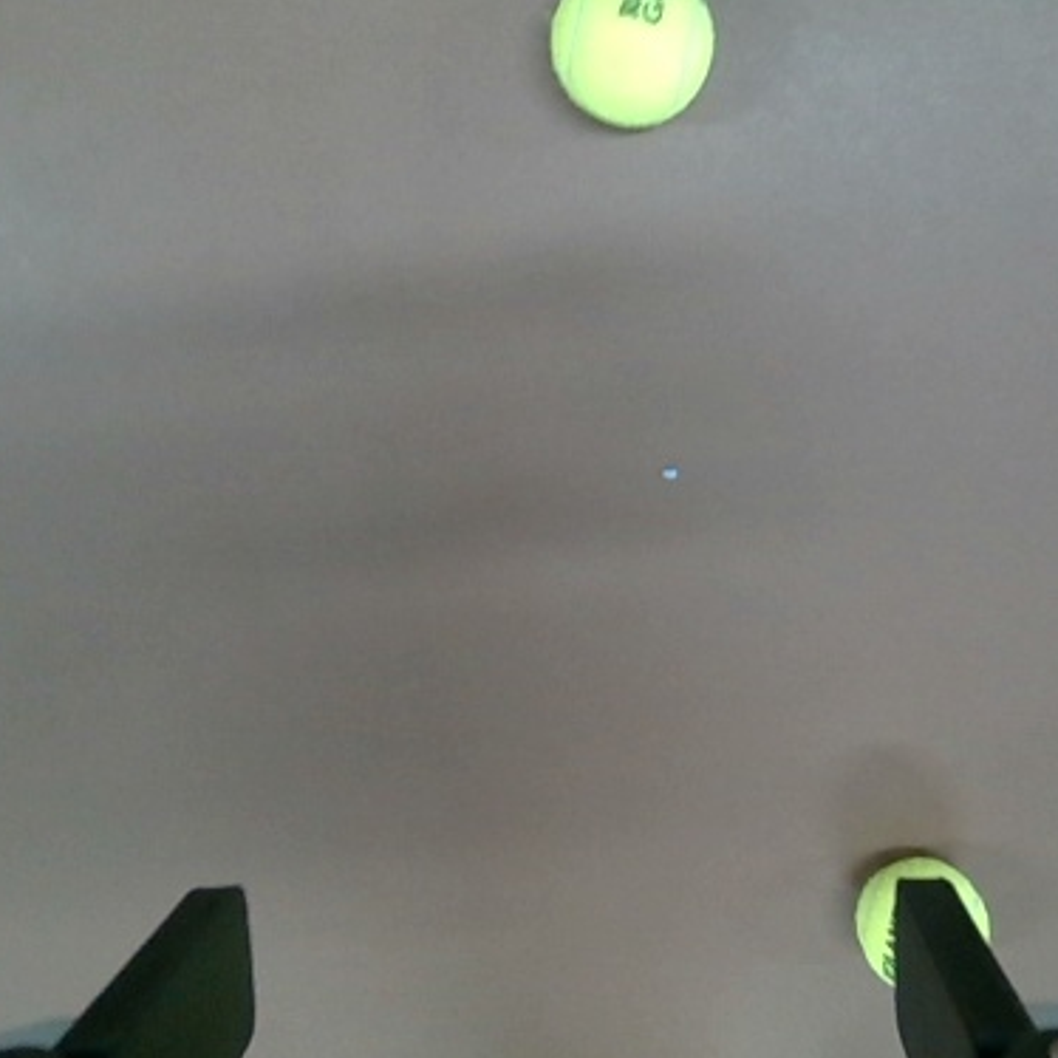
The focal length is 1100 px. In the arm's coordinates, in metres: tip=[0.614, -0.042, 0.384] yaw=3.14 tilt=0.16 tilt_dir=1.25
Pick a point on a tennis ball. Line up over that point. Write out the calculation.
Tennis ball: pixel (629, 26)
Where the gripper would land: (653, 415)
Gap right in the picture ≈ -0.006 m
Gap up in the picture ≈ 0.168 m
Picture right, in the arm's axes = (cos(yaw), sin(yaw)) = (cos(3.14), sin(3.14)) = (-1.000, 0.002)
Picture up, in the arm's axes = (-sin(yaw), cos(yaw)) = (-0.002, -1.000)
Move = gap right * picture right + gap up * picture up = -0.006 * (-1.000, 0.002) + 0.168 * (-0.002, -1.000) = (0.006, -0.168) m
Target = tip + move = (0.614, -0.042) + (0.006, -0.168) = (0.620, -0.210) m
Distance to move = sqrt(0.006^2 + (-0.168)^2) = 0.168 m
Lined up to begin with (within 0.02 m)? 0.168 >= 0.02, so no
